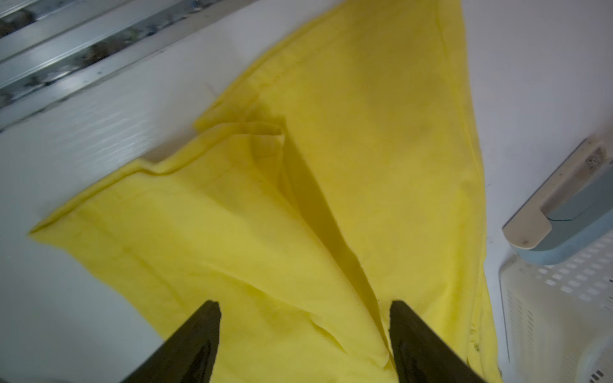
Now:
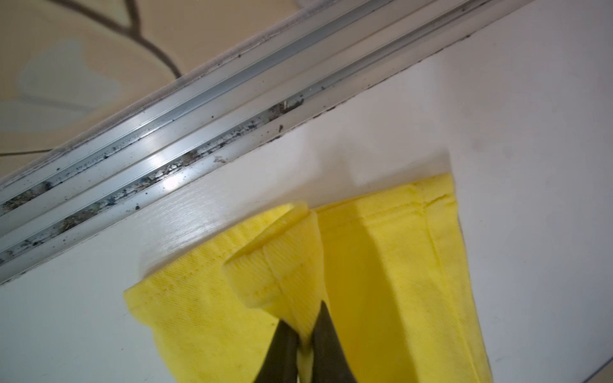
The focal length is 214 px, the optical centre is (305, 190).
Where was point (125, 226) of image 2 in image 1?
[197, 42]
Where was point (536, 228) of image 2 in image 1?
[531, 74]
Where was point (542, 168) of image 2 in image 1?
[545, 19]
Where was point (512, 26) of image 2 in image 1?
out of view
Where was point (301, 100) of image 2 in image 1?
out of view
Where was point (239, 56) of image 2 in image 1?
out of view
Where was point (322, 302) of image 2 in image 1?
moved
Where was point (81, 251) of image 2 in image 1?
[141, 74]
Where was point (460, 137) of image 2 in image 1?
out of view
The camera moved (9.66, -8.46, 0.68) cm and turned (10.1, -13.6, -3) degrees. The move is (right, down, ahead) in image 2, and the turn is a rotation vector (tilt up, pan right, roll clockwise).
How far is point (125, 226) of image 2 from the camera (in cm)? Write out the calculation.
Same point in image 1: (197, 42)
Lens distortion: small, but non-square pixels can throw off triangulation
Depth by eye ≈ 14.8 cm
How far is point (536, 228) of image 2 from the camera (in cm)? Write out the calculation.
Same point in image 1: (531, 74)
Lens distortion: small, but non-square pixels can throw off triangulation
Depth by eye ≈ 15.5 cm
